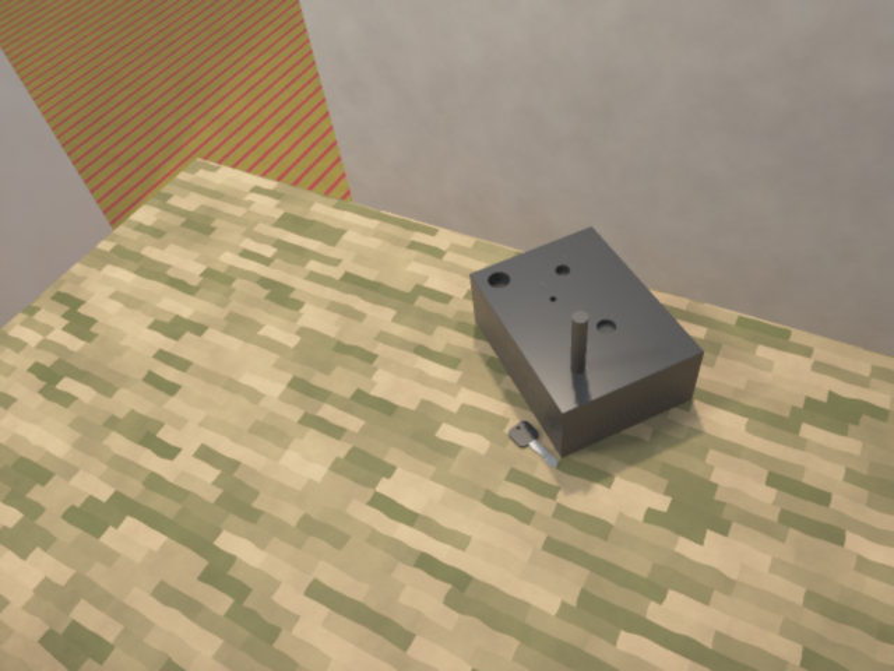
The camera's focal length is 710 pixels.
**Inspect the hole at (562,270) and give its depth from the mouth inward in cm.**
0.8 cm

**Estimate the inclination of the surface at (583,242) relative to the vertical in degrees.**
90 degrees

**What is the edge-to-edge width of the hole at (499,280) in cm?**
2.1 cm

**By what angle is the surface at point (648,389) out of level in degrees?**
90 degrees

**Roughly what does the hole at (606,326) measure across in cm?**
1.7 cm

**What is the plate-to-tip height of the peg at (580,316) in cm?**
6.5 cm

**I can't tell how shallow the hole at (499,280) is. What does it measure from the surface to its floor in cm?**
1.2 cm

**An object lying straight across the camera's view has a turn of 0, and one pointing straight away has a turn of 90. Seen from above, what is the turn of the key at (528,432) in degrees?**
53 degrees

